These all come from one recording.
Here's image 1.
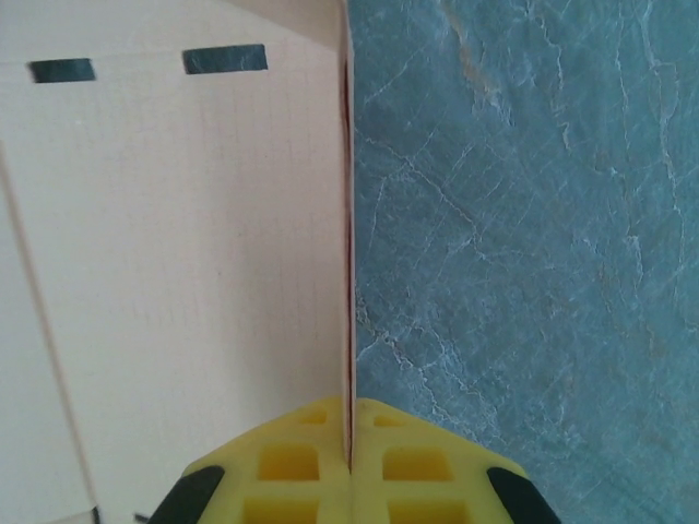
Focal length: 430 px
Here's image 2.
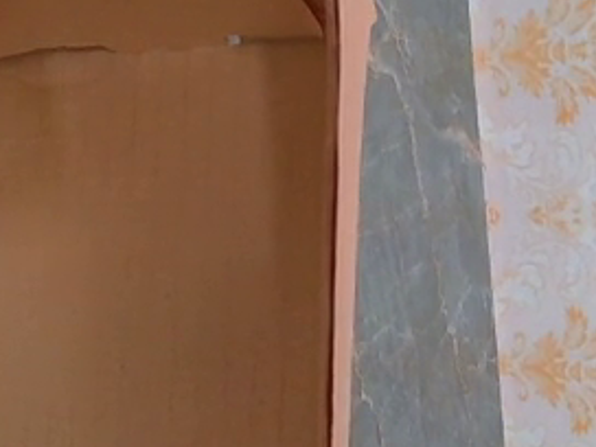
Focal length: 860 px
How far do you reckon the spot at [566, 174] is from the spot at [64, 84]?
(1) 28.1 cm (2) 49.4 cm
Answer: 1
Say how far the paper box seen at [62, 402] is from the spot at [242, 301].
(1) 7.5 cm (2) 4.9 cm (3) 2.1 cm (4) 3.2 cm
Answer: 4
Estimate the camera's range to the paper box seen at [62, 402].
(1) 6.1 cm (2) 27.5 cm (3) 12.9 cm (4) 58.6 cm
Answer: 3
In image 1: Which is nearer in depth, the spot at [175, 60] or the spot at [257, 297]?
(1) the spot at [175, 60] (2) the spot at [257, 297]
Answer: 1
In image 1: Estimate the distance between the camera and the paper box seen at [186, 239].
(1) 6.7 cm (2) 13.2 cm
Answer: 2
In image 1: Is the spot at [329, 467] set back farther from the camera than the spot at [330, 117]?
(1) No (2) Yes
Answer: 1
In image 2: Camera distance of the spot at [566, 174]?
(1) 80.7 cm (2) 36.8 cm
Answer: 2
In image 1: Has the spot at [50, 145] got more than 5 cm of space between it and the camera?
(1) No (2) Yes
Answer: 2
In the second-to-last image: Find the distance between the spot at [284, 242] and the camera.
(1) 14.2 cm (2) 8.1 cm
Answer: 1
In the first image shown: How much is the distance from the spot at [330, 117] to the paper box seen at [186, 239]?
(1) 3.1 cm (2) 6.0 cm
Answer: 2
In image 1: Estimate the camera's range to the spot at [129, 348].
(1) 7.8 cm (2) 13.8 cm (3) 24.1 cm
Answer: 2
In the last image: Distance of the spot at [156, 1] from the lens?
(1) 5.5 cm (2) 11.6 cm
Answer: 2
